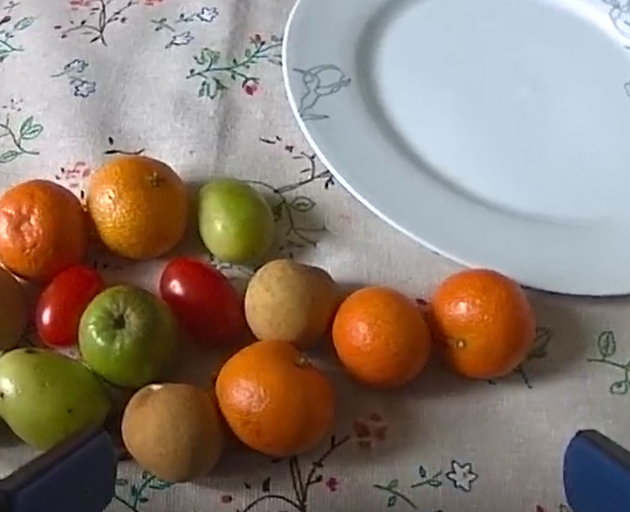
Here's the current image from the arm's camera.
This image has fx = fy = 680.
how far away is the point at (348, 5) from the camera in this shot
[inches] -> 11.2 in
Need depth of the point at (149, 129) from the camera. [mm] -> 255 mm
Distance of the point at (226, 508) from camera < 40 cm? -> Yes
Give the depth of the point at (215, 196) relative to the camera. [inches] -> 8.7 in
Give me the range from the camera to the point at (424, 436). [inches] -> 7.8 in
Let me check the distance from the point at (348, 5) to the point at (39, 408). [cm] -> 20.7 cm
